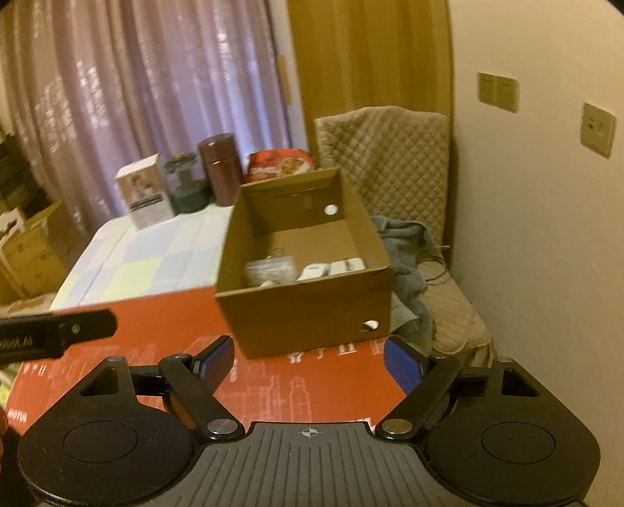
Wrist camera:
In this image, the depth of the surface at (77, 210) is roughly 159.2 centimetres.
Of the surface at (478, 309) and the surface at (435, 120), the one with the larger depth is the surface at (478, 309).
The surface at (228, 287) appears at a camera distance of 39.2 centimetres.
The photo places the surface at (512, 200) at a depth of 67.0 centimetres.
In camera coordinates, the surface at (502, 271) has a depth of 77.1 centimetres.
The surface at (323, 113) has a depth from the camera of 81.0 centimetres.
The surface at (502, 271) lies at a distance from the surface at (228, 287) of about 79.1 centimetres.
